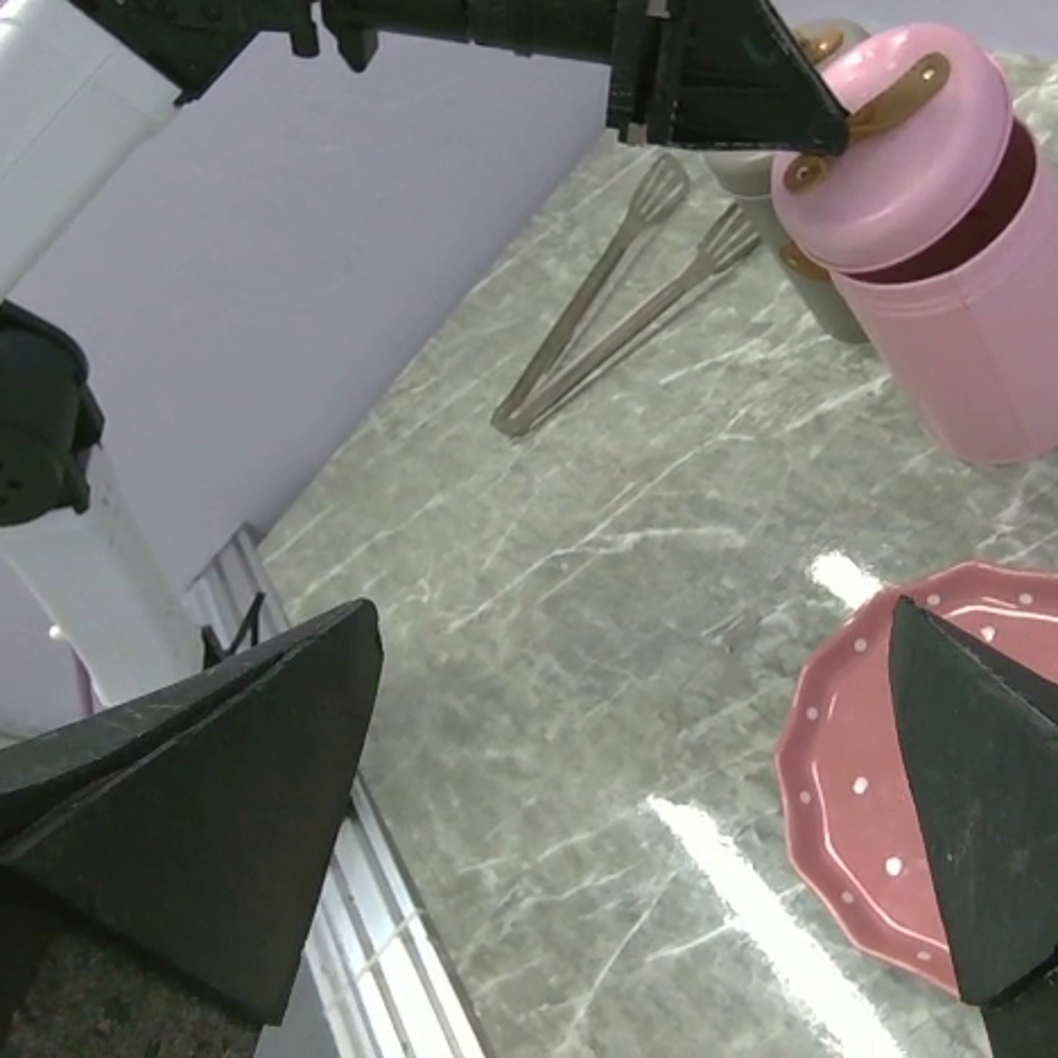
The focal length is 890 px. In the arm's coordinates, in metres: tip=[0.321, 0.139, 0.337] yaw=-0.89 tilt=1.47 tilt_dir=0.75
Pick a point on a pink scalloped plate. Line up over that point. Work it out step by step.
Pink scalloped plate: at (853, 830)
Spot straight below the gripper: (1051, 906)
Offset right in the picture ~ -0.082 m
Offset up in the picture ~ 0.040 m
Picture right, in the arm's axes = (cos(yaw), sin(yaw)) = (cos(-0.89), sin(-0.89)) = (0.629, -0.777)
Picture up, in the arm's axes = (-sin(yaw), cos(yaw)) = (0.777, 0.629)
Move = offset right * picture right + offset up * picture up = -0.082 * (0.629, -0.777) + 0.040 * (0.777, 0.629) = (-0.020, 0.089) m
Target = tip + move = (0.321, 0.139) + (-0.020, 0.089) = (0.301, 0.228) m
Length of the move = sqrt((-0.020)**2 + 0.089**2) = 0.091 m
Lined up already (within 0.02 m)? 0.091 >= 0.02, so no
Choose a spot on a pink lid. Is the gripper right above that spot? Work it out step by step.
Pink lid: at (903, 186)
Spot straight below the gripper: (1051, 906)
Offset right in the picture ~ 0.035 m, ignoring height (the point only appears left of the landing spot because of the viewpoint)
Offset up in the picture ~ 0.240 m
Picture right, in the arm's axes = (cos(yaw), sin(yaw)) = (cos(-0.89), sin(-0.89)) = (0.629, -0.777)
Picture up, in the arm's axes = (-sin(yaw), cos(yaw)) = (0.777, 0.629)
Move = offset right * picture right + offset up * picture up = 0.035 * (0.629, -0.777) + 0.240 * (0.777, 0.629) = (0.208, 0.124) m
Target = tip + move = (0.321, 0.139) + (0.208, 0.124) = (0.529, 0.263) m
Length of the move = sqrt(0.208**2 + 0.124**2) = 0.242 m
Lined up (within 0.02 m)? 0.242 >= 0.02, so no
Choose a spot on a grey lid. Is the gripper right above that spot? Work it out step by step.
Grey lid: at (742, 170)
Spot straight below the gripper: (1051, 906)
Offset right in the picture ~ -0.049 m
Offset up in the picture ~ 0.347 m
Picture right, in the arm's axes = (cos(yaw), sin(yaw)) = (cos(-0.89), sin(-0.89)) = (0.629, -0.777)
Picture up, in the arm's axes = (-sin(yaw), cos(yaw)) = (0.777, 0.629)
Move = offset right * picture right + offset up * picture up = -0.049 * (0.629, -0.777) + 0.347 * (0.777, 0.629) = (0.239, 0.256) m
Target = tip + move = (0.321, 0.139) + (0.239, 0.256) = (0.560, 0.395) m
Length of the move = sqrt(0.239**2 + 0.256**2) = 0.350 m
Lined up (within 0.02 m)? 0.350 >= 0.02, so no
